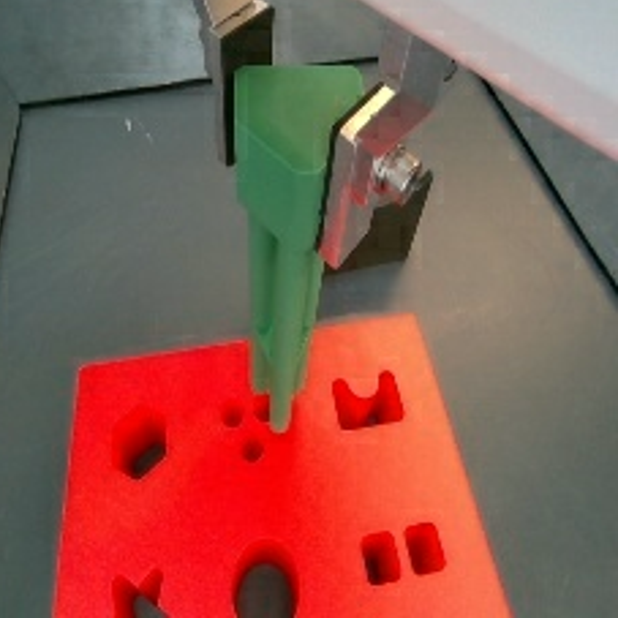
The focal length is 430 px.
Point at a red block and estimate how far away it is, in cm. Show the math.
Pixel: (194, 494)
Edges: (69, 465), (461, 465)
Apparent span = 461 − 69 = 392 px
True span ≈ 23.0 cm
Distance = focal length × true span ÷ apparent span = 430 × 23.0 ÷ 392 = 25.2 cm
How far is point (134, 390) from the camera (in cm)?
27.0
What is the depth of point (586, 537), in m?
0.278
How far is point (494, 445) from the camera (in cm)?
30.7
